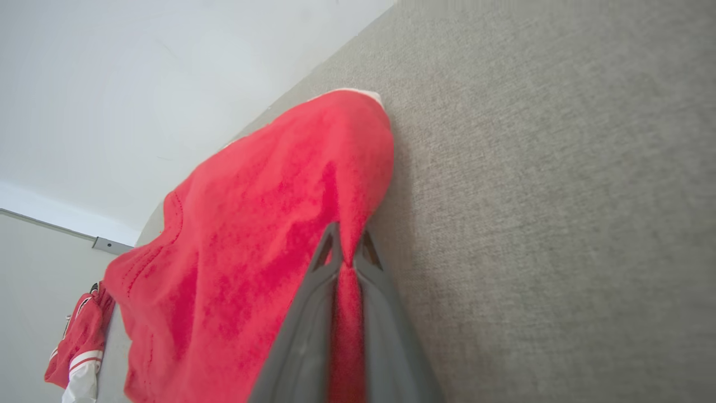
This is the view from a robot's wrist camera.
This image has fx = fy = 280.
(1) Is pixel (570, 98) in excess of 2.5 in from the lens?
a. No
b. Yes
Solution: b.
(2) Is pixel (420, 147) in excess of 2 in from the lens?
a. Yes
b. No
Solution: a.
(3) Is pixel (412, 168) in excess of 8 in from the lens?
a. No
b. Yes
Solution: a.
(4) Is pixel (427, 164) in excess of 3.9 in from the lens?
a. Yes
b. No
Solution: a.
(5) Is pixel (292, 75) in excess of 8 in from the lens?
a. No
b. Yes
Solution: b.
